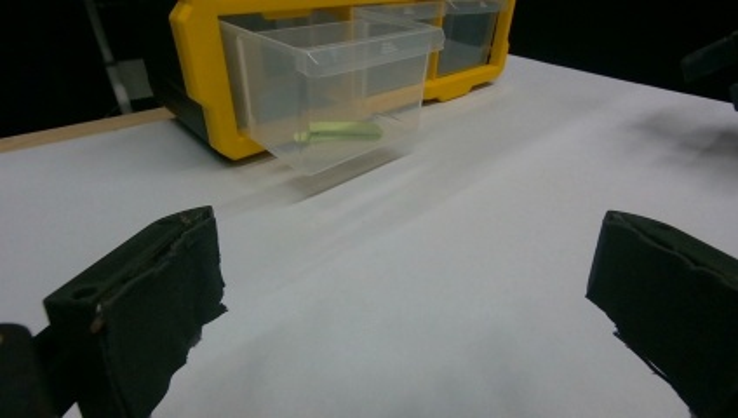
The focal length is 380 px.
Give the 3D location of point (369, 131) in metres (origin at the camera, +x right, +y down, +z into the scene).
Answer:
(0.001, -0.056, 0.271)

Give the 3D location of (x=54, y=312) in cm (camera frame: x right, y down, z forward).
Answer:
(-4.7, 1.5, 5.6)

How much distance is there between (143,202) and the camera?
0.26 m

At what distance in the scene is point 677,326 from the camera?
0.07 m

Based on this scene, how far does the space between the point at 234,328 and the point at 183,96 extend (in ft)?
0.69

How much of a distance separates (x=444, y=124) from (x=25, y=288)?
0.35 meters

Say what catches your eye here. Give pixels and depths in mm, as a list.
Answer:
- drawer (336,89): 232 mm

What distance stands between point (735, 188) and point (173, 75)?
0.46m

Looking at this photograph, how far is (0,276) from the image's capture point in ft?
0.65

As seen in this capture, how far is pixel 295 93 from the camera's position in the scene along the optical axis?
8.71 inches

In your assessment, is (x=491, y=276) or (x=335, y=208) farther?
(x=335, y=208)

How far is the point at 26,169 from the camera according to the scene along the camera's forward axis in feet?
0.95

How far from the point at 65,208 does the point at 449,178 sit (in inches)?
10.72

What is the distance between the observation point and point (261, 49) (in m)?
0.23

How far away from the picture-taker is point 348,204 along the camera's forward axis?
0.26 m

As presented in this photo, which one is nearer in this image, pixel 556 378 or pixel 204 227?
pixel 204 227

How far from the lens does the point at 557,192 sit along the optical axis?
0.29 meters

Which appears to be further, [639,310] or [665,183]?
[665,183]
